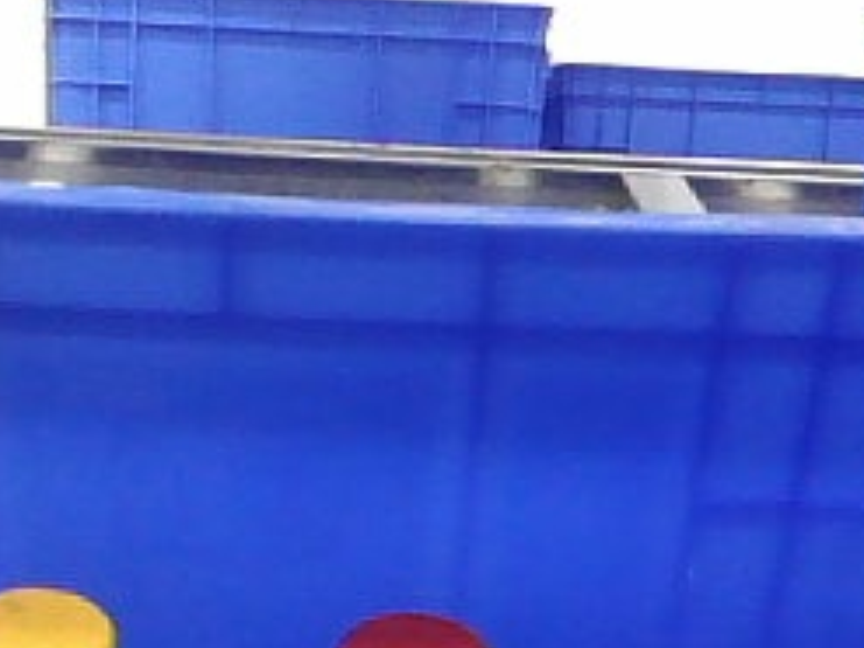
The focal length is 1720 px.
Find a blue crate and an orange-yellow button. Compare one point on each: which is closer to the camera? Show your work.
Blue crate: at (141, 57), depth ~ 146.3 cm
Orange-yellow button: at (33, 639), depth ~ 41.6 cm
Comparison: 41.6 < 146.3
Answer: orange-yellow button
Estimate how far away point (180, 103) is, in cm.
147.9
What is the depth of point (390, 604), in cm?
50.2
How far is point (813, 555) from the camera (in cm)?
49.6
